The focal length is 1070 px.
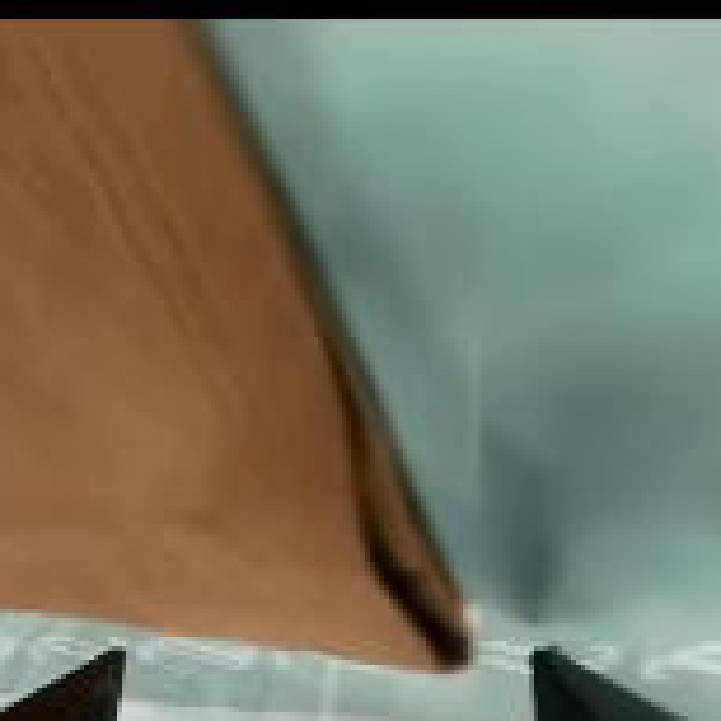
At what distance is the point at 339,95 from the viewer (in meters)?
0.138

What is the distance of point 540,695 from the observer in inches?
7.28

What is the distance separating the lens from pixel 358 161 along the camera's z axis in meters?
0.143

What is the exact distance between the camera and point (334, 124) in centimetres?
14.1

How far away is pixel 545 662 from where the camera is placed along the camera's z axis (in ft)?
0.612

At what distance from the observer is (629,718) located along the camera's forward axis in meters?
0.158
